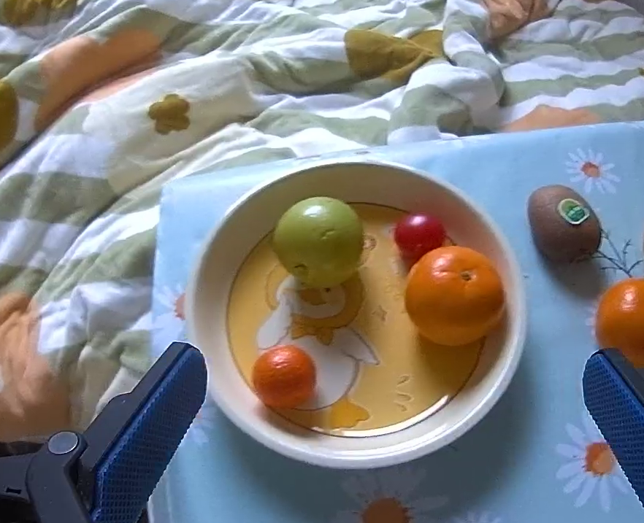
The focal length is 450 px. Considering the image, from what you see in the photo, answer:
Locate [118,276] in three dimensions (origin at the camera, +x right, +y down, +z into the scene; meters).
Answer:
(-0.240, 0.022, 0.491)

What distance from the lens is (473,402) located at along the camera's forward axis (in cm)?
22.1

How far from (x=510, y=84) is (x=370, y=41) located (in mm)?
255

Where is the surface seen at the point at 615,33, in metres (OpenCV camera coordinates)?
(0.616, -0.486, 0.722)

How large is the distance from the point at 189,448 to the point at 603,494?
0.248 metres

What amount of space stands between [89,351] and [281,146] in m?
0.361

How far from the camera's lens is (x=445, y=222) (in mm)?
296

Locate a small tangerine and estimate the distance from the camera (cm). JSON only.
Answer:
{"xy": [285, 376], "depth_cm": 23.0}

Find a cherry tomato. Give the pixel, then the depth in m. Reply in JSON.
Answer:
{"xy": [419, 233], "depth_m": 0.277}

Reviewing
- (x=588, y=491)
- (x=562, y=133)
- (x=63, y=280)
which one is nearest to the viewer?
(x=588, y=491)

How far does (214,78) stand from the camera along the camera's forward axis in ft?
2.131

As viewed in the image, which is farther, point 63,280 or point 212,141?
point 212,141

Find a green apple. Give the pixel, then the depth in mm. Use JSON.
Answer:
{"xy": [320, 241], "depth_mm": 251}

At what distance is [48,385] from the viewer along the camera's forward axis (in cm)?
47.3

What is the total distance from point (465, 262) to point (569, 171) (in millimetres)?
176

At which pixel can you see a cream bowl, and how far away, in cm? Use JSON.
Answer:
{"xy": [503, 241], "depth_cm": 26.3}

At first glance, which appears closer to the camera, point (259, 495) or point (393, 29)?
point (259, 495)

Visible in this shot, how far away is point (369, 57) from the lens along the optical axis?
667mm

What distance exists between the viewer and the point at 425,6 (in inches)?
31.22

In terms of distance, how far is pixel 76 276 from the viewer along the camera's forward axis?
1.736ft

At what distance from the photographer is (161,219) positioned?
1.108ft
